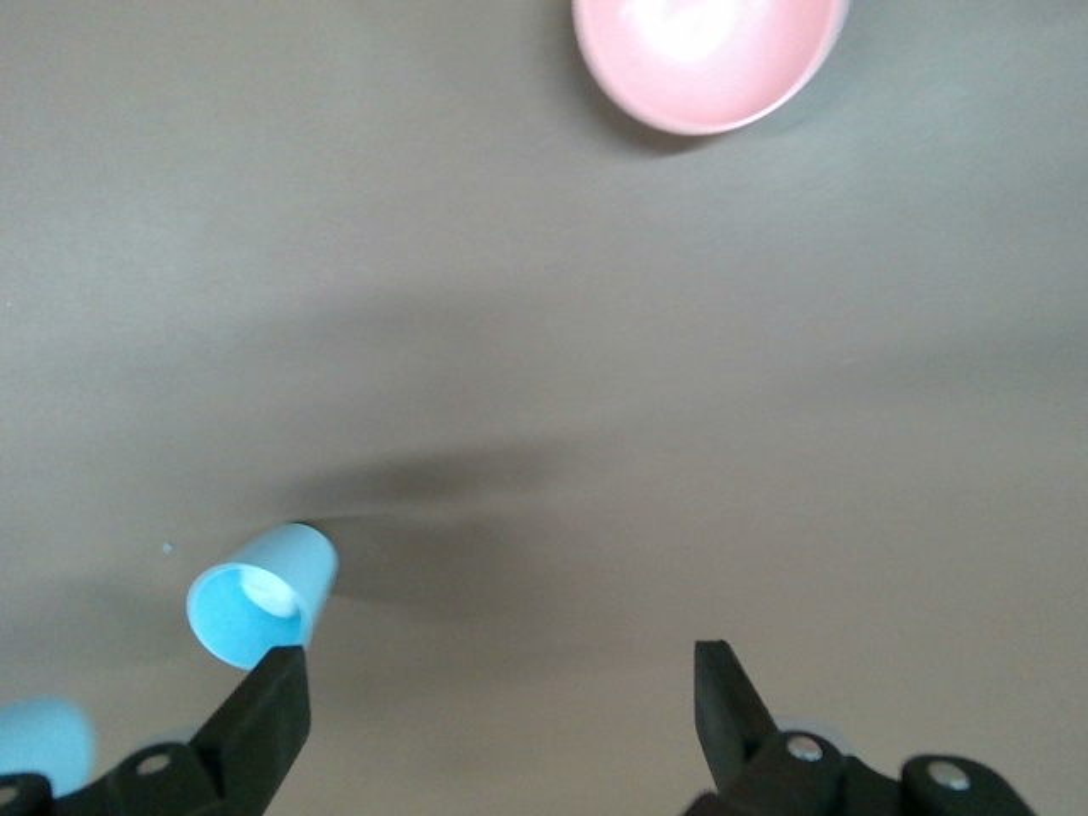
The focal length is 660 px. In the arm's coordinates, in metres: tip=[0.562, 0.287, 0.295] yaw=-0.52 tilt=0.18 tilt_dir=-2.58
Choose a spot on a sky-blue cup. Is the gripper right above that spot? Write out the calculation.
Sky-blue cup: pixel (259, 602)
Spot straight below the gripper: (563, 381)
Offset right in the picture ~ -0.211 m
Offset up in the picture ~ -0.149 m
Picture right, in the arm's axes = (cos(yaw), sin(yaw)) = (cos(-0.52), sin(-0.52)) = (0.868, -0.497)
Picture up, in the arm's axes = (-sin(yaw), cos(yaw)) = (0.497, 0.868)
Move = offset right * picture right + offset up * picture up = -0.211 * (0.868, -0.497) + (-0.149) * (0.497, 0.868) = (-0.257, -0.024) m
Target = tip + move = (0.562, 0.287) + (-0.257, -0.024) = (0.305, 0.263) m
Length of the move = sqrt((-0.257)**2 + (-0.024)**2) = 0.258 m
Lined up (within 0.02 m)? 0.258 >= 0.02, so no
